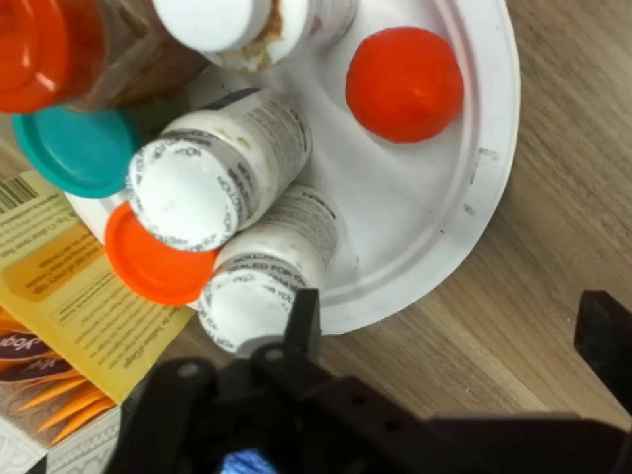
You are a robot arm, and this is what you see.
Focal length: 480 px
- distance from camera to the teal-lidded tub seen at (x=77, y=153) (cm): 19.5
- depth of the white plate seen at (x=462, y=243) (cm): 21.3
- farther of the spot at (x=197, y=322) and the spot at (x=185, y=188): spot at (x=197, y=322)
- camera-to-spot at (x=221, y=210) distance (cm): 16.1
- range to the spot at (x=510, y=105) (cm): 18.3
